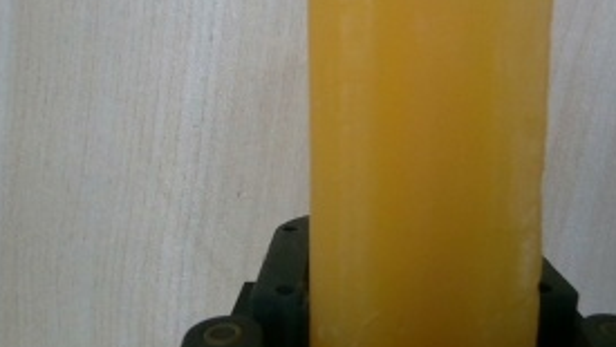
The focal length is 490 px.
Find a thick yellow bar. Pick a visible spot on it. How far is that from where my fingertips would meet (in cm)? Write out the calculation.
Where the fingertips would meet: at (393, 252), depth ≈ 11.4 cm
Thick yellow bar: at (428, 19), depth ≈ 5.9 cm
Ahead = object depth - fingertip depth = 5.9 - 11.4 = -5.5 cm
Right of the fingertips ≈ 0.0 cm
Down from the fingertips ≈ -3.2 cm
Total distance = √(ahead² + right² + down²) = √((-5.5)² + 0.0² + (-3.2)²) = 6.4 cm
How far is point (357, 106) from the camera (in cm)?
6.2
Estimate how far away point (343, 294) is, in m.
0.066
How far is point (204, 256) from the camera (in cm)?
13.3
